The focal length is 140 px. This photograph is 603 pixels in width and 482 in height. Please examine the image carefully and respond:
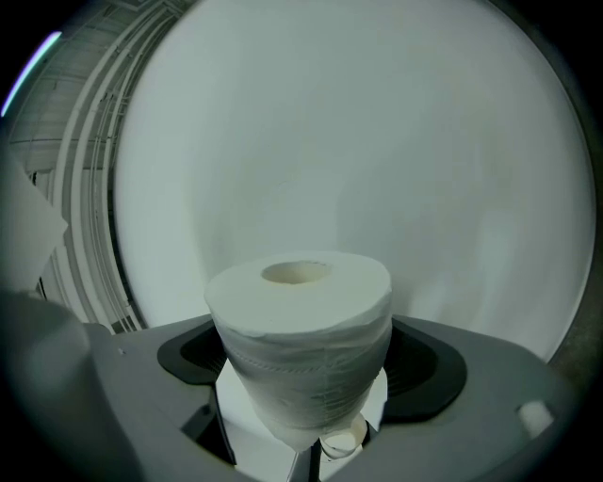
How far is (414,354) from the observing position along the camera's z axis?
0.047m

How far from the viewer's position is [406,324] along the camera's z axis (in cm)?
5.7

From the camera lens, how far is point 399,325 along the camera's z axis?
0.059 metres
